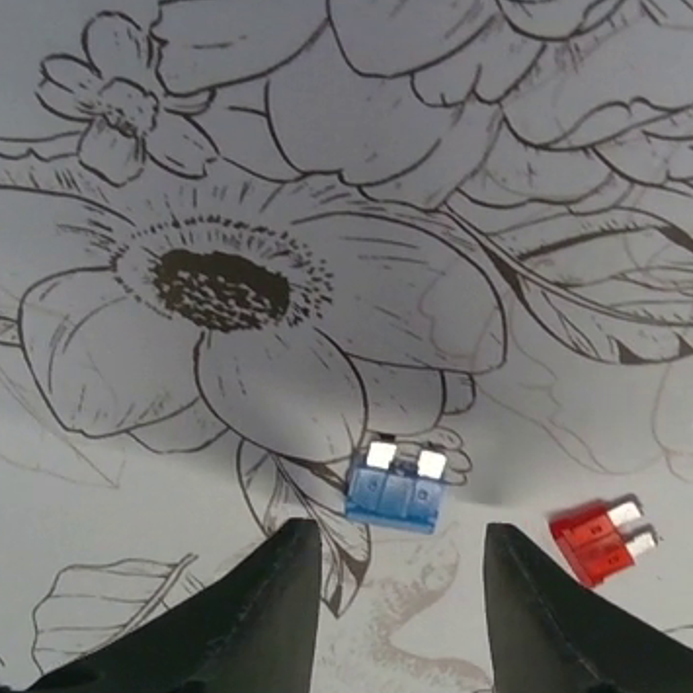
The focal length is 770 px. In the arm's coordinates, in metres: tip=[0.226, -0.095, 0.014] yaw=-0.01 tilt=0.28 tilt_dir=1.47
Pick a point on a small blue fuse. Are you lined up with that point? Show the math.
Small blue fuse: pixel (393, 490)
Where the gripper would land: (377, 507)
Gap right in the image ≈ 0.003 m
Gap up in the image ≈ 0.003 m
Image right, in the arm's axes = (cos(yaw), sin(yaw)) = (cos(-0.01), sin(-0.01)) = (1.000, -0.010)
Image up, in the arm's axes = (-sin(yaw), cos(yaw)) = (0.010, 1.000)
Move = gap right · image right + gap up · image up = 0.003 · (1.000, -0.010) + 0.003 · (0.010, 1.000) = (0.003, 0.003) m
New position = tip + move = (0.226, -0.095) + (0.003, 0.003) = (0.229, -0.092) m
Length of the move = √(0.003² + 0.003²) = 0.004 m
Lined up (within 0.02 m)? 0.004 < 0.02, so yes
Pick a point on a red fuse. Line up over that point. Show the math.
Red fuse: pixel (600, 537)
Where the gripper would land: (377, 507)
Gap right in the image ≈ 0.047 m
Gap up in the image ≈ -0.010 m
Image right, in the arm's axes = (cos(yaw), sin(yaw)) = (cos(-0.01), sin(-0.01)) = (1.000, -0.010)
Image up, in the arm's axes = (-sin(yaw), cos(yaw)) = (0.010, 1.000)
Move = gap right · image right + gap up · image up = 0.047 · (1.000, -0.010) + (-0.010) · (0.010, 1.000) = (0.047, -0.010) m
New position = tip + move = (0.226, -0.095) + (0.047, -0.010) = (0.273, -0.105) m
Length of the move = √(0.047² + (-0.010)²) = 0.048 m
Lined up already (within 0.02 m)? 0.048 ≥ 0.02, so no
